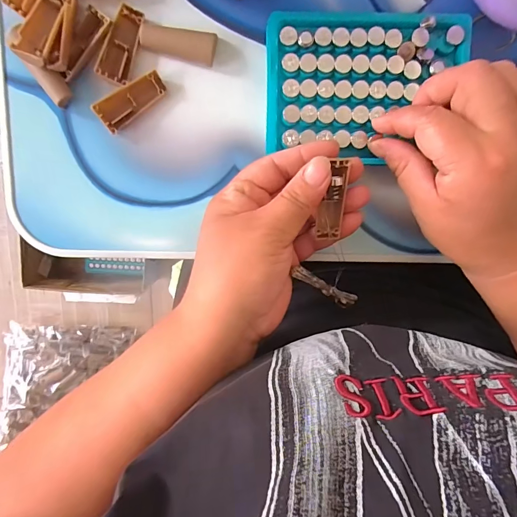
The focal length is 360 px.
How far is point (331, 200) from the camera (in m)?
0.218
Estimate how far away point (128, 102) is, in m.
0.239
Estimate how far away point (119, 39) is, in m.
0.239
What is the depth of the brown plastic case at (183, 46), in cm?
24.4
